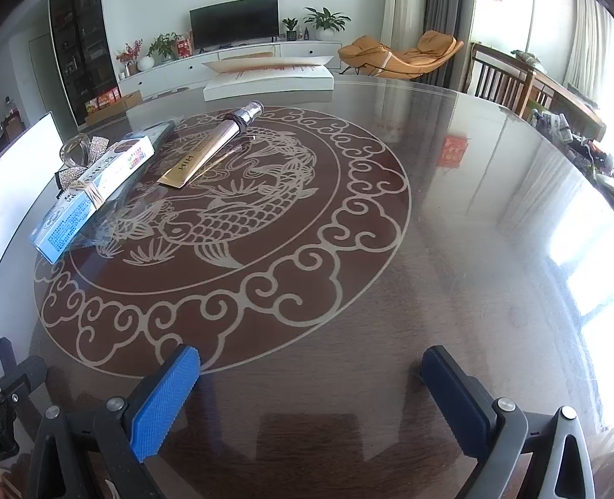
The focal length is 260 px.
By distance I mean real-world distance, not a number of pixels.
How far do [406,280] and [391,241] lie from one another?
0.03 metres

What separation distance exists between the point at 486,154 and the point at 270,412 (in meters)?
0.34

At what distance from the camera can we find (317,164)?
21.3 cm

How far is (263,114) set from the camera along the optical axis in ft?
0.97

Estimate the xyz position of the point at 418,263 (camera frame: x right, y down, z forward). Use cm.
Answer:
(6.6, 0.8, 14.7)

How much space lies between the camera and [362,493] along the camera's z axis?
0.234 ft

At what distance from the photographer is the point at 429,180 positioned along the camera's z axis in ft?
0.67

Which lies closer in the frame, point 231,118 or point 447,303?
point 447,303

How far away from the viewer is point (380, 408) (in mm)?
96

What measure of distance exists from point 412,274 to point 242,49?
2816mm

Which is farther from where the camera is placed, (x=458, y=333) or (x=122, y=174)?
(x=122, y=174)

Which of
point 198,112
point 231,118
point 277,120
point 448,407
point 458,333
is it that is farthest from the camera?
point 198,112

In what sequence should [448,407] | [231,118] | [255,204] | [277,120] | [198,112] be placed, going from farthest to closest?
1. [198,112]
2. [277,120]
3. [231,118]
4. [255,204]
5. [448,407]

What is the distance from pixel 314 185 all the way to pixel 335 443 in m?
0.17

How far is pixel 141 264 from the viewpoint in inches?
5.84

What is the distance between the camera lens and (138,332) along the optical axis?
118 mm

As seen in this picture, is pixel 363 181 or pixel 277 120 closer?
pixel 363 181

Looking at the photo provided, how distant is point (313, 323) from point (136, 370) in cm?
9.6

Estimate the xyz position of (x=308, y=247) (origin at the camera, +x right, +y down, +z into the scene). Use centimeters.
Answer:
(0.1, -0.1, 15.5)

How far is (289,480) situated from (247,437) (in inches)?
1.02

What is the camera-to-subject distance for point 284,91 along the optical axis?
365mm

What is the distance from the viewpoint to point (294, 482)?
0.08m

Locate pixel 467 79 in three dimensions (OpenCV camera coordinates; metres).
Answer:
(1.371, -1.512, 1.627)
